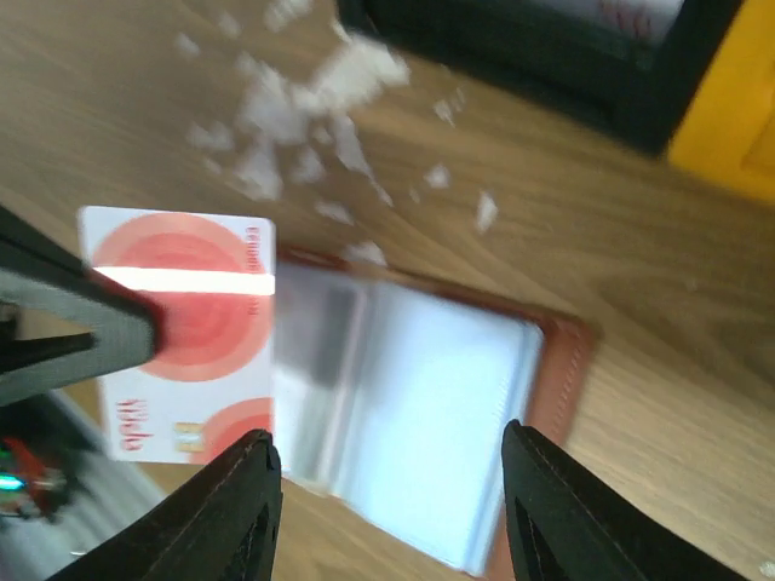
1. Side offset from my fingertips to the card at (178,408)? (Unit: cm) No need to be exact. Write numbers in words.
Seven centimetres to the left
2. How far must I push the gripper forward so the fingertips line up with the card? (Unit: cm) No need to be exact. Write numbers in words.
Five centimetres
